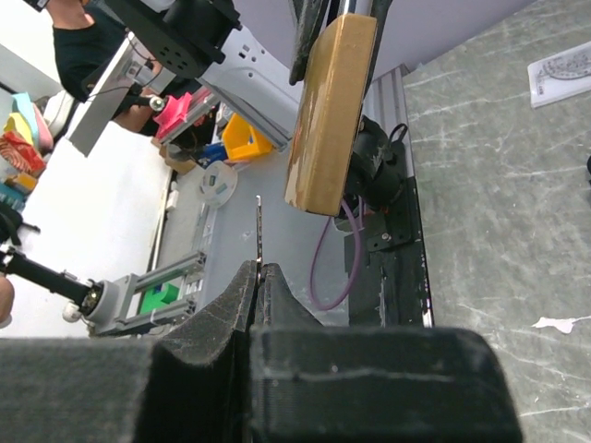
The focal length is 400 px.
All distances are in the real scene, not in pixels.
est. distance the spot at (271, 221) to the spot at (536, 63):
509 mm
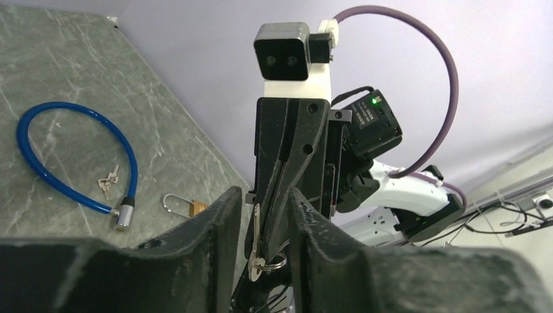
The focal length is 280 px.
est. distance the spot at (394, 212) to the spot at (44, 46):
741 mm
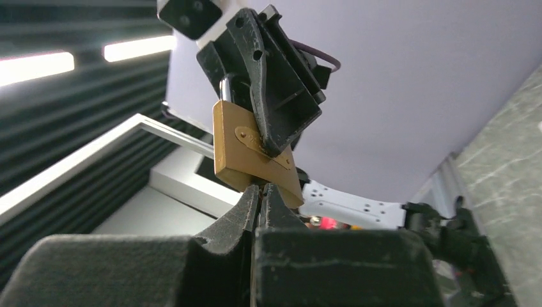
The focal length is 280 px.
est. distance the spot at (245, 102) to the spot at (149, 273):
183 mm
